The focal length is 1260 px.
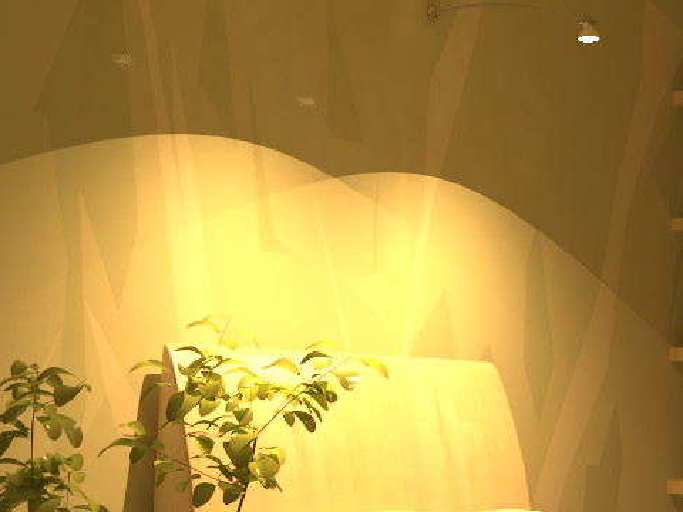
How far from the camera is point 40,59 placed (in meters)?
2.54

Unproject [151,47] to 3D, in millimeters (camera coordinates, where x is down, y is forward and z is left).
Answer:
(-452, 2717, 412)

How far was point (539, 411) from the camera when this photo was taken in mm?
3510

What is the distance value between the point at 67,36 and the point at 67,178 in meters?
0.30

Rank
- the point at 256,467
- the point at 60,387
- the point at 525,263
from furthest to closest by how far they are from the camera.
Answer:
the point at 525,263
the point at 256,467
the point at 60,387

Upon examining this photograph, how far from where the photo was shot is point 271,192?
9.57ft

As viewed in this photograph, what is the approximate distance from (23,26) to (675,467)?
2.44 metres

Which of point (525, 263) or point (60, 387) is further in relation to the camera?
point (525, 263)

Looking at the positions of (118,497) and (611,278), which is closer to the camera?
(118,497)

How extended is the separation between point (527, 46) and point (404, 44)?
0.48 m

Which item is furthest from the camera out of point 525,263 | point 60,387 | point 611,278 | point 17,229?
point 611,278

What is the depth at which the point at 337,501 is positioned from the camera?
109 inches

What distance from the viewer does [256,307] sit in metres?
2.88

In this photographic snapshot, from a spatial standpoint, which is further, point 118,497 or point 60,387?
point 118,497

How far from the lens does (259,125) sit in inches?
114

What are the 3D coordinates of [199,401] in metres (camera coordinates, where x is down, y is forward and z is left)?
(0.26, 2.24, 0.25)

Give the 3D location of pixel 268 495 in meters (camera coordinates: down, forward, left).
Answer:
(0.50, 2.65, 0.15)

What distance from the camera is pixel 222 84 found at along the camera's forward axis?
2840 millimetres

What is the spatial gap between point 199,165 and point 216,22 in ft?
1.09

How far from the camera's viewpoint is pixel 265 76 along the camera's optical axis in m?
2.92

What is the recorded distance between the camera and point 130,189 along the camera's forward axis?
2.67 meters

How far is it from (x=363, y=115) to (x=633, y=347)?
123cm

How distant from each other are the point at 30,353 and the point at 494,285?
1383mm
